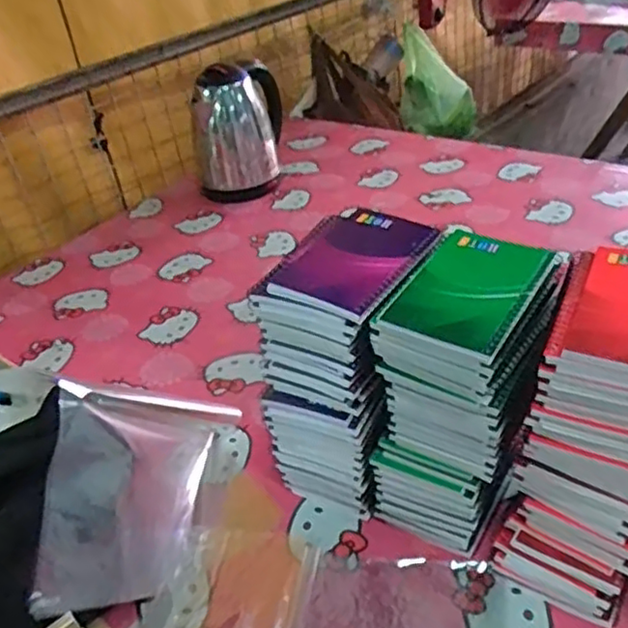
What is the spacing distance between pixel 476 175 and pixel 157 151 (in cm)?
63.1

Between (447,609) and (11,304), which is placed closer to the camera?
(447,609)

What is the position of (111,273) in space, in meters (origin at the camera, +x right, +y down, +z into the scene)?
(-0.325, -0.064, 1.059)

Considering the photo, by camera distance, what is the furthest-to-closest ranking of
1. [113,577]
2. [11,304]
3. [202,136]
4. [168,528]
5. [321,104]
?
[321,104], [202,136], [11,304], [168,528], [113,577]

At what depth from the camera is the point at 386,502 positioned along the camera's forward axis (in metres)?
0.579

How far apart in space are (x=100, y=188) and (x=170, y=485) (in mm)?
775

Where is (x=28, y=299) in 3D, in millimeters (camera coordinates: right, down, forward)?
(-434, -21, 1004)

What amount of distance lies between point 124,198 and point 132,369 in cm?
56.0

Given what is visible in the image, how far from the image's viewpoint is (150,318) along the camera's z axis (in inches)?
36.88

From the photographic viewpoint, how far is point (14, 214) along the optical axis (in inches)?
45.12

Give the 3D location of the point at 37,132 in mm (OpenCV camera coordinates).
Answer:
(-458, -299, 1092)

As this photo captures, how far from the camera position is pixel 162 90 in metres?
1.322

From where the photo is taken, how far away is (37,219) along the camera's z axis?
1182 millimetres

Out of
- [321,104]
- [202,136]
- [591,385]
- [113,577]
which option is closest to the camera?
[591,385]

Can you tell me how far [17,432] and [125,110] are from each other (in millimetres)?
904

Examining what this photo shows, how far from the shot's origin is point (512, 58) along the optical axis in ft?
8.370

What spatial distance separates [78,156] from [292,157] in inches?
16.76

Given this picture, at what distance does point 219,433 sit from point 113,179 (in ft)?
2.437

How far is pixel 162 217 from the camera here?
1.215 m

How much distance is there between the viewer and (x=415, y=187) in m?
1.180

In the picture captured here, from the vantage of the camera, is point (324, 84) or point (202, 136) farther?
point (324, 84)

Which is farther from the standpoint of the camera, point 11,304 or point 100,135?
point 100,135

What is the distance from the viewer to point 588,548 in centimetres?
49.3
